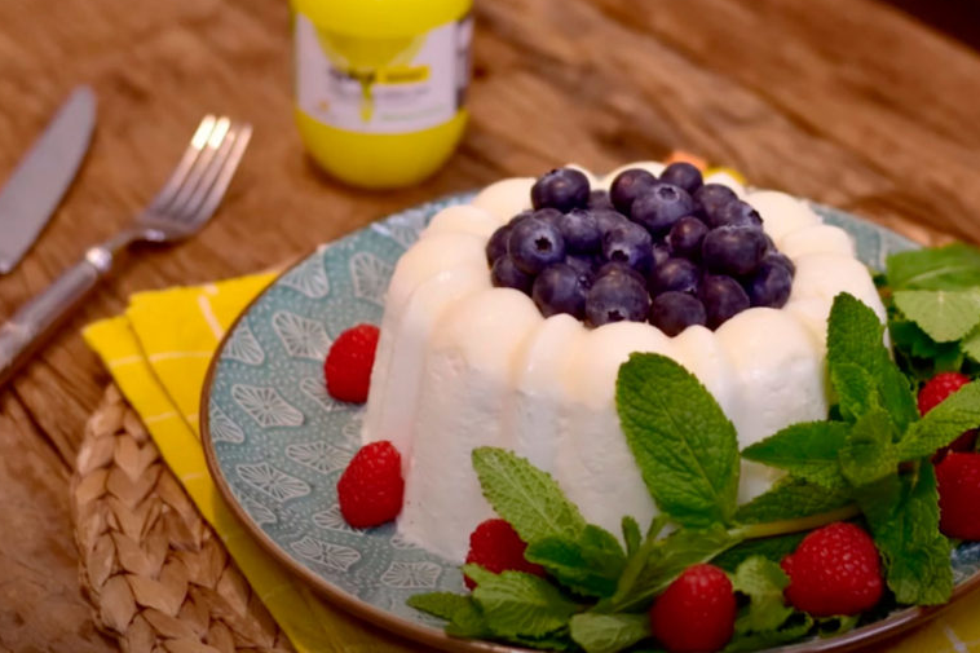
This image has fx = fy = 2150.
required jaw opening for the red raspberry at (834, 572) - 2.6 centimetres
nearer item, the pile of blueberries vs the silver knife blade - the pile of blueberries
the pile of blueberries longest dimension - 9.5 centimetres
